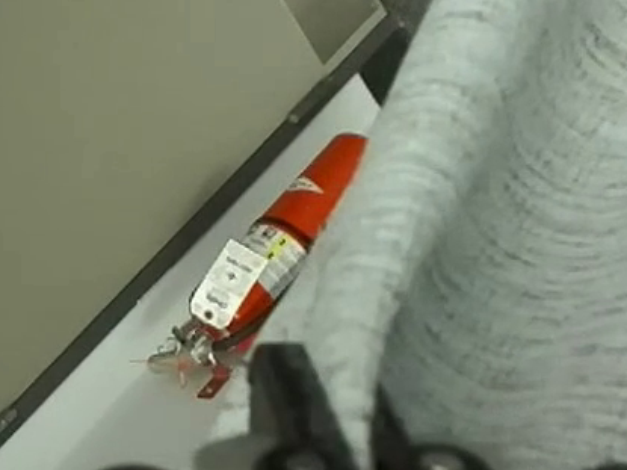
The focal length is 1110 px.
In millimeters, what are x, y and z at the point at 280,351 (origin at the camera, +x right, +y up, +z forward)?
(-5, -17, 164)

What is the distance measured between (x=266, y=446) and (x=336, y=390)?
20 mm

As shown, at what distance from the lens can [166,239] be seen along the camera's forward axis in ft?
6.497

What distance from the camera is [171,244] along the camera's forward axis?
6.494 feet

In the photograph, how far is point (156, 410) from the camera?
1.779m

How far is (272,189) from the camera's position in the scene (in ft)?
7.047

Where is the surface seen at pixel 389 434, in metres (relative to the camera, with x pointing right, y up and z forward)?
(0.009, -0.025, 0.143)

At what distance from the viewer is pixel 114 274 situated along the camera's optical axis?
6.247ft

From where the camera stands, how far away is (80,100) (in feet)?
6.173

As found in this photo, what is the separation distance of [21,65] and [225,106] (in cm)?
42.6

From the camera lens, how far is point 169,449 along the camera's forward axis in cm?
166.3

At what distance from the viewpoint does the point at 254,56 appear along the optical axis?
2.141 metres

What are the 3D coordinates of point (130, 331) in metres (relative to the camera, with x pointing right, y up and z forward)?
(-0.320, -0.169, 1.917)

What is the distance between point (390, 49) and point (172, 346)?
0.878 m

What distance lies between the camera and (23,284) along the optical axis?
178.4 centimetres
